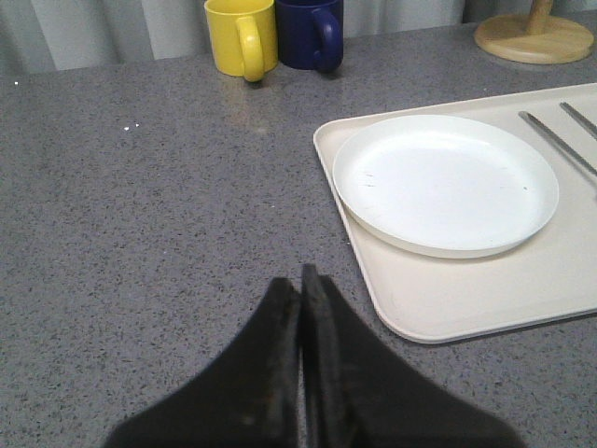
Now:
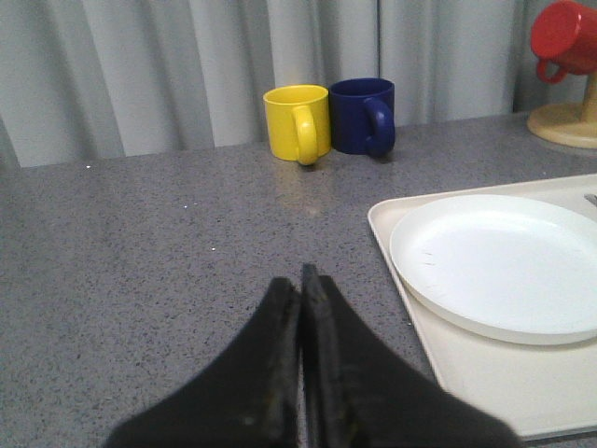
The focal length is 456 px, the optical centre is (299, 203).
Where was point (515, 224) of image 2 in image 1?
[452, 144]
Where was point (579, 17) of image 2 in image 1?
out of view
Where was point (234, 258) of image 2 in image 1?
[181, 184]
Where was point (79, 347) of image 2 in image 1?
[29, 279]
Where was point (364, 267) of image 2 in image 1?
[308, 190]
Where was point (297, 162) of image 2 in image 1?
[242, 78]
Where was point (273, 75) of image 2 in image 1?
out of view
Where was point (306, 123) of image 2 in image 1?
[251, 36]
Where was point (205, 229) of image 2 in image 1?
[149, 153]
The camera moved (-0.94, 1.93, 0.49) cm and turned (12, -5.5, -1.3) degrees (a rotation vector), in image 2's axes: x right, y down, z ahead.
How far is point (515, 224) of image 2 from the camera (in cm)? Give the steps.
Same point in image 1: (452, 144)
Lens distortion: small
Corrected for the turn = (452, 144) rotated by (-12, 5.5, 1.3) degrees = (502, 244)
Disparity in y = 244 - 224 = 20 px
Pixels from centre = 244 - 203 = 41 px
Depth = (focal length * move down - pixels from centre * move ahead) / disparity = (456 * 1.93 - 41 * 0.49) / 20 = (880.08 - 20.09) / 20 = 859.99 / 20 = 43.0 cm
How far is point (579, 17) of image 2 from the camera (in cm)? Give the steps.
Same point in image 1: out of view, so can't triangulate
Depth ~ 50.2 cm
